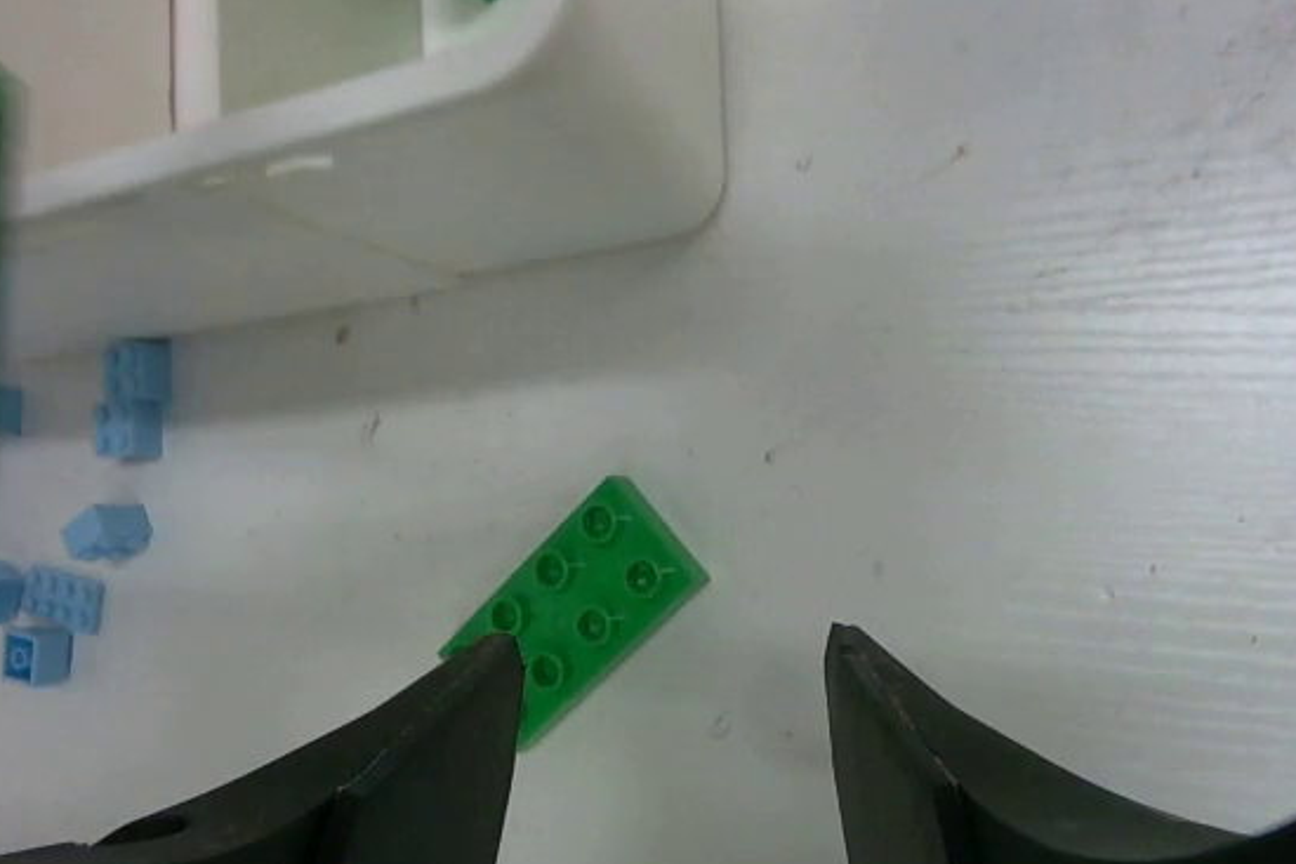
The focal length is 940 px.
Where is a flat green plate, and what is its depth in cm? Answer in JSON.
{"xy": [587, 587], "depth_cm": 20.7}
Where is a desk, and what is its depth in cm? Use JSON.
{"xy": [1078, 429], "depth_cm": 17.9}
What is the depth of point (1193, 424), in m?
0.171
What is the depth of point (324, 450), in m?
0.248
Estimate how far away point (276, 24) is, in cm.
18.4
